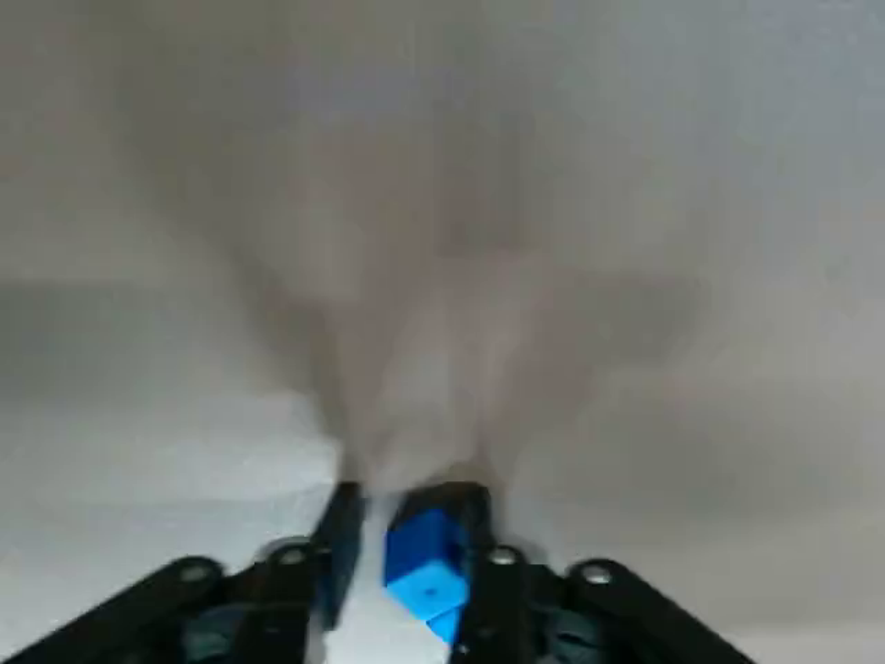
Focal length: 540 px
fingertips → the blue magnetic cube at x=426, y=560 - 0.02 m
